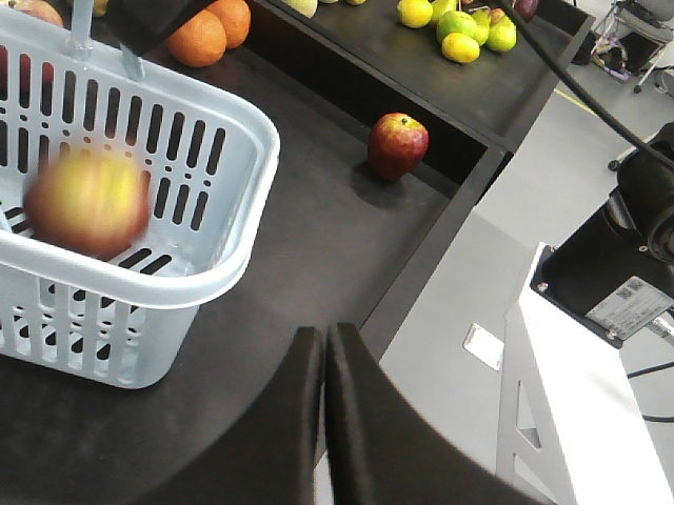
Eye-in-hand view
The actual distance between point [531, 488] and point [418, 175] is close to 43.1 cm.
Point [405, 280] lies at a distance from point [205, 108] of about 21.9 cm.
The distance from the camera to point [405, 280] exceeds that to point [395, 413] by 37.6 cm.
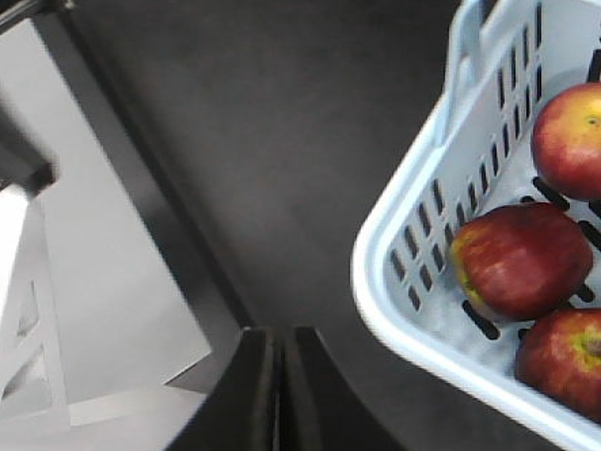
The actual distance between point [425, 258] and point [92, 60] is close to 36.6 cm.
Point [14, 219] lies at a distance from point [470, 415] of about 32.0 cm.
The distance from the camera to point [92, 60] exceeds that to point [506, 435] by 15.4 cm.
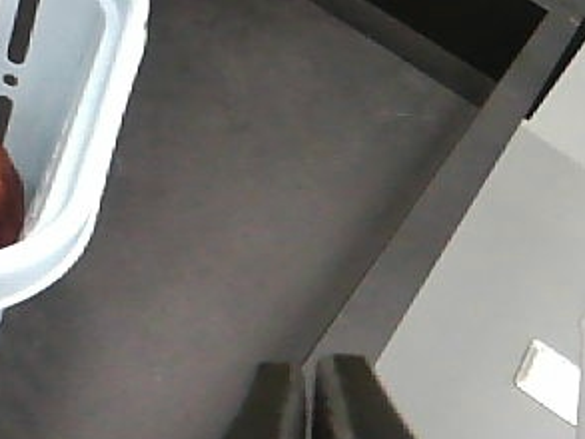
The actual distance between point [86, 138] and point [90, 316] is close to 15.4 cm.
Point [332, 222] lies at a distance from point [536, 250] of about 127.7 cm.
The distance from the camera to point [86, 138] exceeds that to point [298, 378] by 21.7 cm.
